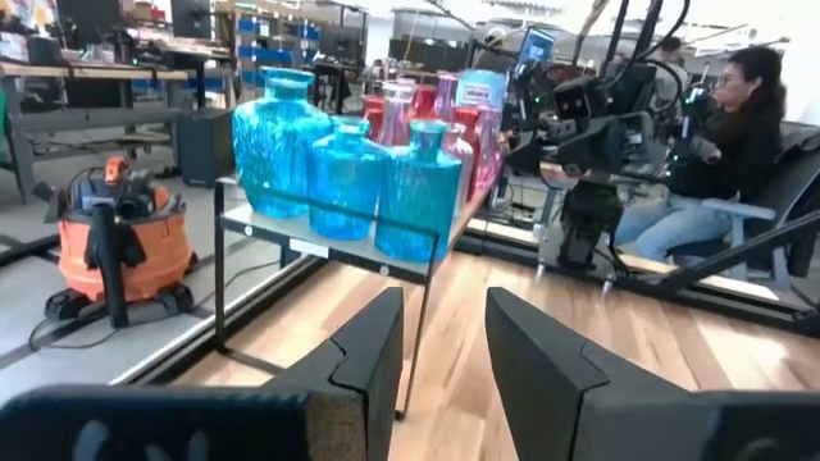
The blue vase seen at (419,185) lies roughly 8 inches from the fingertips.
